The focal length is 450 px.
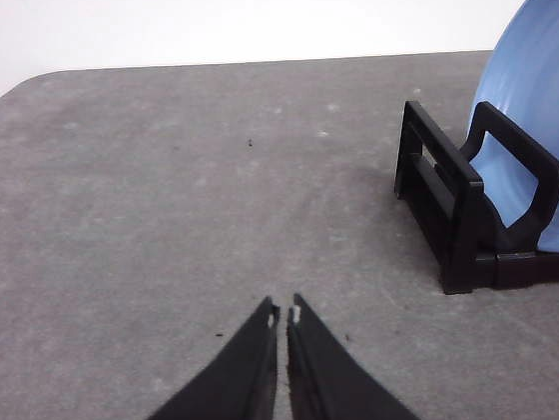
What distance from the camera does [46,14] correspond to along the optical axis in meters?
0.657

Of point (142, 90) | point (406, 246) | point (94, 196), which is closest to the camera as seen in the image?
point (406, 246)

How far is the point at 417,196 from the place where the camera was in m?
0.336

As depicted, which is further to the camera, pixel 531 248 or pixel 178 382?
pixel 531 248

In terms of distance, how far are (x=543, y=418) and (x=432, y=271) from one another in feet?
0.343

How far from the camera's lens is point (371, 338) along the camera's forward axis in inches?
10.06

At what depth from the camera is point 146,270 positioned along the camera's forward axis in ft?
1.022

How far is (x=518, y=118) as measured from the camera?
347 mm

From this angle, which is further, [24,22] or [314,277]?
[24,22]

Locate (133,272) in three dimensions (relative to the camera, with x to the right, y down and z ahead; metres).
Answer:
(-0.099, 0.042, 0.310)

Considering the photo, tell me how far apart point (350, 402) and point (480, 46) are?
73.0cm

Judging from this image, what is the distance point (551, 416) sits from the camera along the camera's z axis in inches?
8.37

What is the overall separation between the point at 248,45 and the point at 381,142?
0.330 meters

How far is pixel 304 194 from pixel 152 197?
13.1 centimetres

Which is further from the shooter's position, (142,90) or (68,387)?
(142,90)

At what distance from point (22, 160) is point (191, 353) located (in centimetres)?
32.0

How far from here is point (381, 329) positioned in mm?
260

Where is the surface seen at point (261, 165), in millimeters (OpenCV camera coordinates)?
(-17, -42, 426)

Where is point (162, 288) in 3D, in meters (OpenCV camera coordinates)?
(-0.076, 0.051, 0.297)

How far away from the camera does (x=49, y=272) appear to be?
315mm

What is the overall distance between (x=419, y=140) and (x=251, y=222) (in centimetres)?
14.1

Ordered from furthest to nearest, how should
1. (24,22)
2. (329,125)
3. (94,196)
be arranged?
(24,22)
(329,125)
(94,196)

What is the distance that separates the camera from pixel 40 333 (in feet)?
0.888
